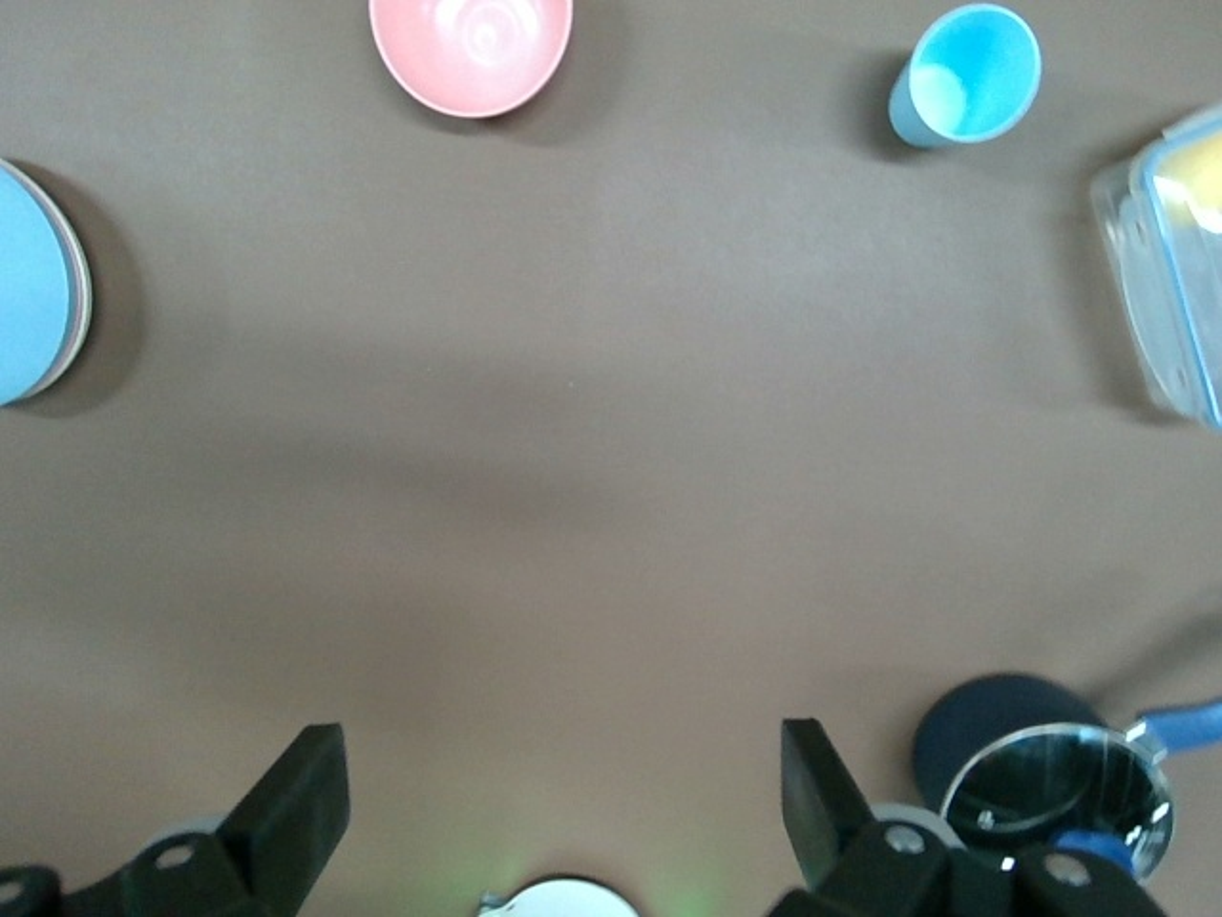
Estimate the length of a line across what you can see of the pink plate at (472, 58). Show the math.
True size: about 12.3 cm
Edges: (382, 59), (560, 59)
Size in pixels = 560 - 382 = 178 px
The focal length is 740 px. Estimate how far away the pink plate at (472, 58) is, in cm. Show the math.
Depth = focal length * true size / size in pixels = 740 * 12.3 / 178 = 51.1 cm
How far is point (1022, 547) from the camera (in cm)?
59.2
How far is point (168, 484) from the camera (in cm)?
63.5
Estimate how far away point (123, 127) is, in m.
0.57
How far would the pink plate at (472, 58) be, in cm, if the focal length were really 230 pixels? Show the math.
Depth = focal length * true size / size in pixels = 230 * 12.3 / 178 = 15.9 cm
